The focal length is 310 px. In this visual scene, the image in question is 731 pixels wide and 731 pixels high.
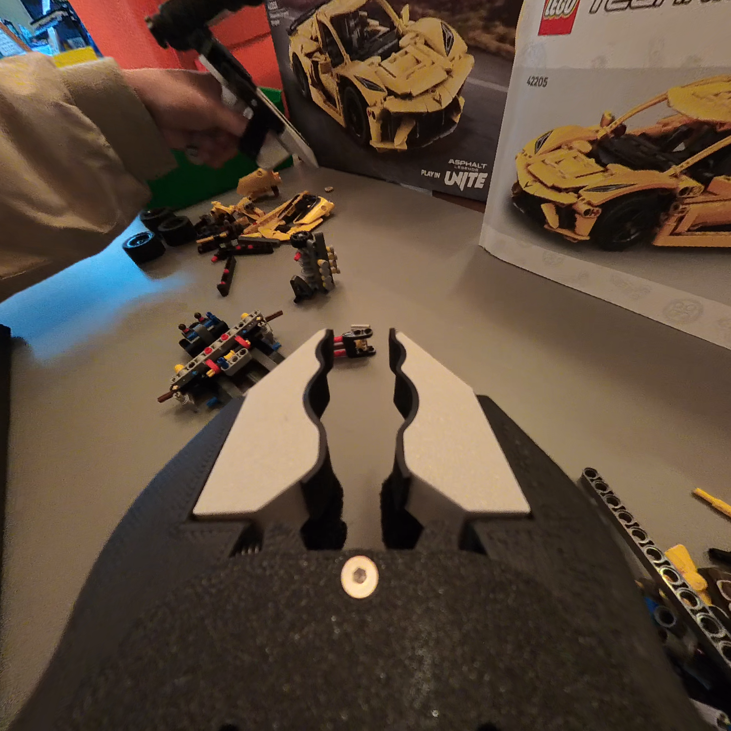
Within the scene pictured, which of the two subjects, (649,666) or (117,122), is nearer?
(649,666)

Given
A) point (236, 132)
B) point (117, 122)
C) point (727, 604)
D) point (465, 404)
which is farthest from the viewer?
point (236, 132)

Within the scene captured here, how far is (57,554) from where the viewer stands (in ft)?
0.61

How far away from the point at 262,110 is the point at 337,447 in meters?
0.37

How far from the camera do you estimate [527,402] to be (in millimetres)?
205

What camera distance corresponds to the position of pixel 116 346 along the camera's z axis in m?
0.30

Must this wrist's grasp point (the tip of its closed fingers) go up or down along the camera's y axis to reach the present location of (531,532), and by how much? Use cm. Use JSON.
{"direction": "down", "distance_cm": 4.7}

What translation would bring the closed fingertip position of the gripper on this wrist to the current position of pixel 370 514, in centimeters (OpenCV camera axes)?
(0.4, 10.0, 2.3)

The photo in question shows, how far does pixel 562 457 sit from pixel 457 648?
0.17 meters

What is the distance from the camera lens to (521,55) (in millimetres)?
216

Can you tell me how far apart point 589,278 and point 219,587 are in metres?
0.31

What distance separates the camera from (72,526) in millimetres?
194

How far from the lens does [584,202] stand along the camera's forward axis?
0.746 feet

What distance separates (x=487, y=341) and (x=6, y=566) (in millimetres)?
347

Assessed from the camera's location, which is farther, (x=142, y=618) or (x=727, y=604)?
(x=727, y=604)

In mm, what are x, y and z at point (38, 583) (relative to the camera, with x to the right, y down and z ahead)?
(-187, 125, 176)

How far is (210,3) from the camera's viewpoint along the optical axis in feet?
0.96

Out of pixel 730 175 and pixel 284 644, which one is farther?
pixel 730 175

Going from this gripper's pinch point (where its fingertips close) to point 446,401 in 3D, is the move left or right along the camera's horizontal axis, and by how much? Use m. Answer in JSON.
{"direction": "right", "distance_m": 0.025}

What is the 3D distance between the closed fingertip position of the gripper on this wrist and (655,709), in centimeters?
13.3

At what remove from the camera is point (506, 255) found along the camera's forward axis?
0.978 ft

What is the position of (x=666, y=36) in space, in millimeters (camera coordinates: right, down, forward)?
(160, -175, 163)

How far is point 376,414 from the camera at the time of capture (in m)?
0.21

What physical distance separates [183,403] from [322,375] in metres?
0.17

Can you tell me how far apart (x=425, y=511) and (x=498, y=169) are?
30.2 centimetres

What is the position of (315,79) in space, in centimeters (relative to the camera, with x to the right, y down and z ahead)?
(-7.1, -40.7, 43.6)

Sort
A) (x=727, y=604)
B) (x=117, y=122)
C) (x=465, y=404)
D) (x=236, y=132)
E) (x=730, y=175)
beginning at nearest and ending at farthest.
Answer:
(x=465, y=404), (x=727, y=604), (x=730, y=175), (x=117, y=122), (x=236, y=132)
